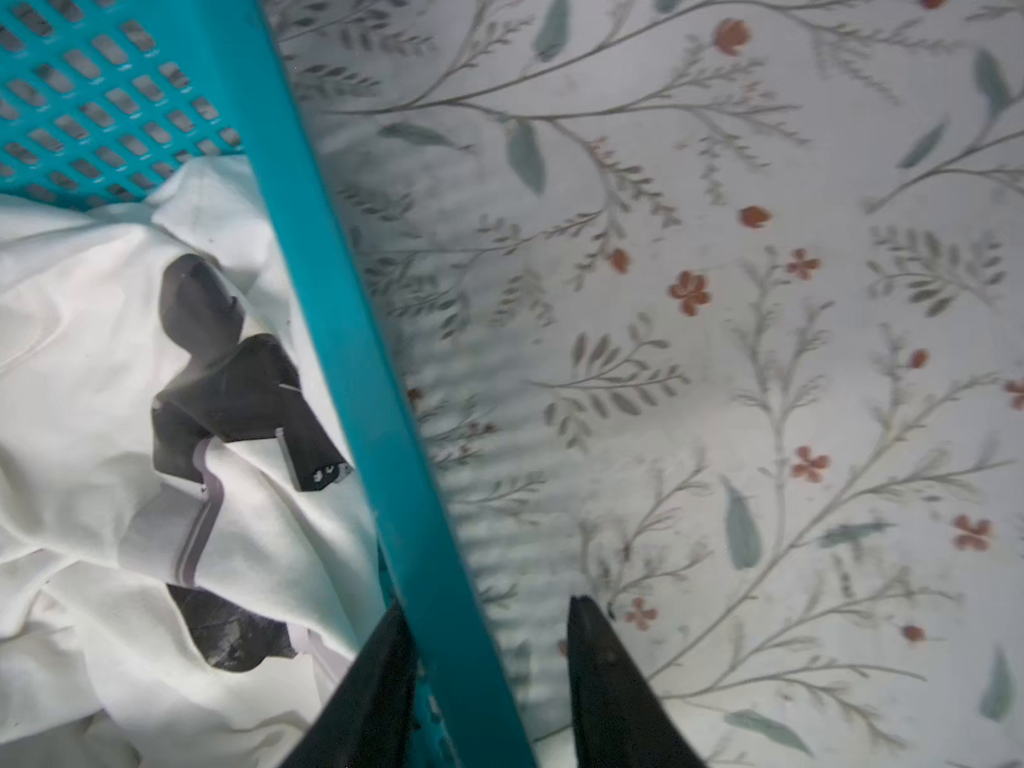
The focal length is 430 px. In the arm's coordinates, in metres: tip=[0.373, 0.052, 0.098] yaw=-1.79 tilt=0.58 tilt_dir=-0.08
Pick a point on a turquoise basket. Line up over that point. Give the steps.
Turquoise basket: pixel (64, 100)
Where the gripper would land: (491, 620)
Gap right in the image ≈ -0.155 m
Gap up in the image ≈ 0.149 m
Image right, in the arm's axes = (cos(yaw), sin(yaw)) = (cos(-1.79), sin(-1.79)) = (-0.217, -0.976)
Image up, in the arm's axes = (-sin(yaw), cos(yaw)) = (0.976, -0.217)
Move = gap right × image right + gap up × image up = -0.155 × (-0.217, -0.976) + 0.149 × (0.976, -0.217) = (0.179, 0.119) m
Goal = tip + move = (0.373, 0.052) + (0.179, 0.119) = (0.552, 0.171) m
Distance to move = √(0.179² + 0.119²) = 0.215 m
Already lined up (within 0.02 m)? 0.215 ≥ 0.02, so no
